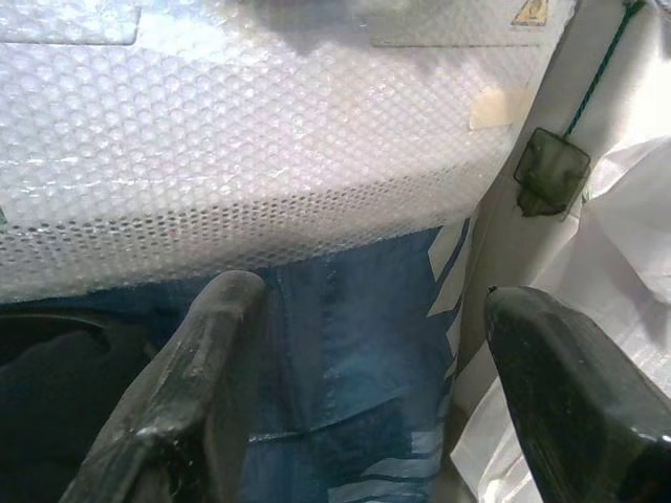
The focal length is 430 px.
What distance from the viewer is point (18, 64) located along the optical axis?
0.694ft

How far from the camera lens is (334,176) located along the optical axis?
34.0 cm

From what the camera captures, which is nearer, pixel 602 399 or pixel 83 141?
pixel 602 399

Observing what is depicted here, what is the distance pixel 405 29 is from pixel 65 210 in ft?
0.849

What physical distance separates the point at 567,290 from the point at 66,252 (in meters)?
0.468

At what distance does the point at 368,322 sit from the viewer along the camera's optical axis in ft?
1.542

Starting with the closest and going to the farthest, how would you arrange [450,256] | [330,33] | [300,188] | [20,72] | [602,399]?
[602,399]
[20,72]
[330,33]
[300,188]
[450,256]

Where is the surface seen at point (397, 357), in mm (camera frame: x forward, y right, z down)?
(497, 73, 128)

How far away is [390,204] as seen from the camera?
399mm

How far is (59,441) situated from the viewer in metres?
0.210

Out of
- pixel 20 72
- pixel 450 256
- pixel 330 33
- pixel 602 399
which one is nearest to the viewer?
pixel 602 399

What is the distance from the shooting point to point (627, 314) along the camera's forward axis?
393 millimetres

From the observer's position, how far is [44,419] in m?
0.212

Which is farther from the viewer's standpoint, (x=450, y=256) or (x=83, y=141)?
(x=450, y=256)

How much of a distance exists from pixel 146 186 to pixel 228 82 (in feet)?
0.282

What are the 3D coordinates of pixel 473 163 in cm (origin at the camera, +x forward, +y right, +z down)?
(40.0, 13.1, -8.2)

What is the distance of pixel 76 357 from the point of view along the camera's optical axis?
9.28 inches

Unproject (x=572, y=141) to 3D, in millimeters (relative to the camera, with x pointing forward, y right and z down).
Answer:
(482, 275, -125)

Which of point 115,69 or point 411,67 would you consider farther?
point 411,67

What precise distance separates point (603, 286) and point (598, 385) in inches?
16.25

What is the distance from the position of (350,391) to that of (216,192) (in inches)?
11.76

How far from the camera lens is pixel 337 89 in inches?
11.68

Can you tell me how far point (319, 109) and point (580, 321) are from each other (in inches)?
10.09
